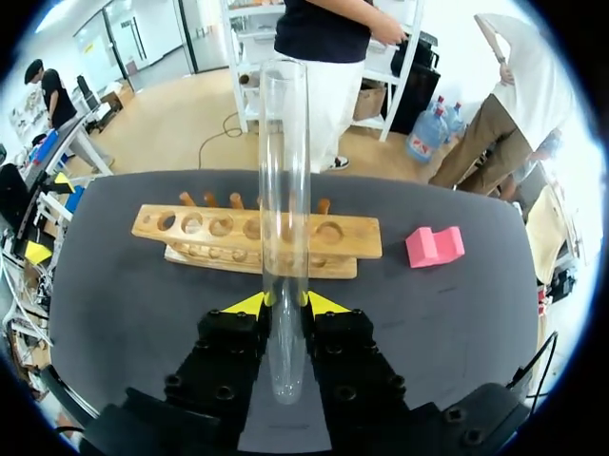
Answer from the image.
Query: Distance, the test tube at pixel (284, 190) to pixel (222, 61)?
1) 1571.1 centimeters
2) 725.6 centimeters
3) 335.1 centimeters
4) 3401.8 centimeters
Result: 3
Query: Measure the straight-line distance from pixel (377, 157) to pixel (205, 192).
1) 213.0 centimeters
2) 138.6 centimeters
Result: 2
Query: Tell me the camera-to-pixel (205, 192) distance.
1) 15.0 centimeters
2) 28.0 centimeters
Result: 2
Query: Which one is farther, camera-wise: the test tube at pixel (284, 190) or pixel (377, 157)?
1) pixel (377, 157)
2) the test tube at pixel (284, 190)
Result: 1
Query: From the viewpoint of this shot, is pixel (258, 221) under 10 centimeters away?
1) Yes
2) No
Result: 2
